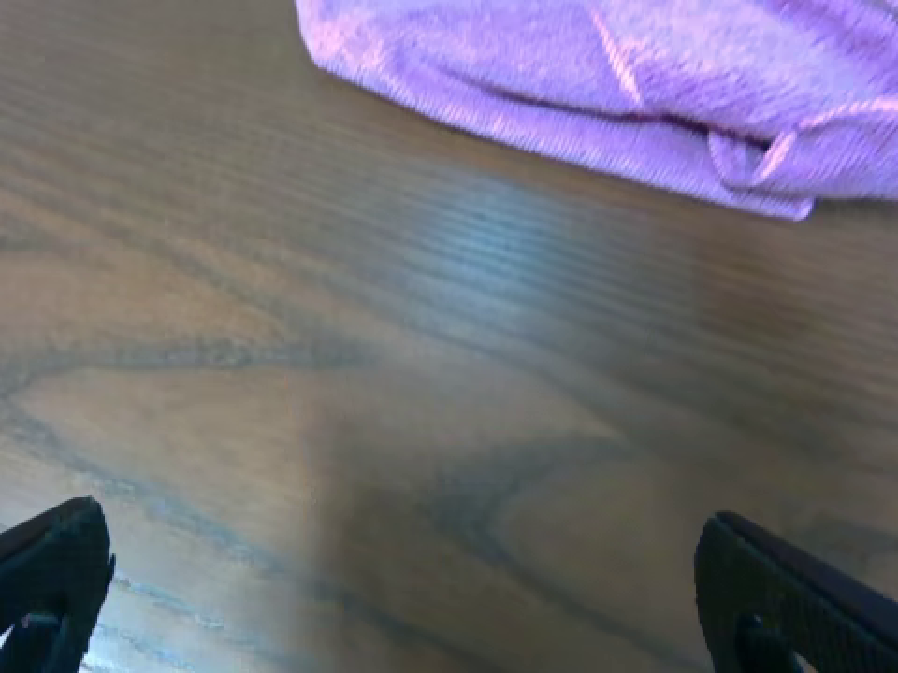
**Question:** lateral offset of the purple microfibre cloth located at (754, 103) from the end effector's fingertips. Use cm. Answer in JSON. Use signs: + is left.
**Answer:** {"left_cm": -10.6}

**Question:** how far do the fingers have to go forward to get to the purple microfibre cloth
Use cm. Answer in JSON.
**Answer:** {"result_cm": 12.1}

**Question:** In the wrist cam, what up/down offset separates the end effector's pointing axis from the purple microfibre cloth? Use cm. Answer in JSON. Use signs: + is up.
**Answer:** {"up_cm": 5.9}

